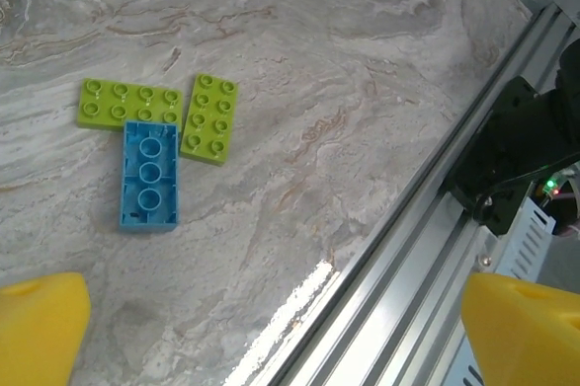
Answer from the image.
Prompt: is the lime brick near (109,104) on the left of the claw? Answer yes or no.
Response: yes

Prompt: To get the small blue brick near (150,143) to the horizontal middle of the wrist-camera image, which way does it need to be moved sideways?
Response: right

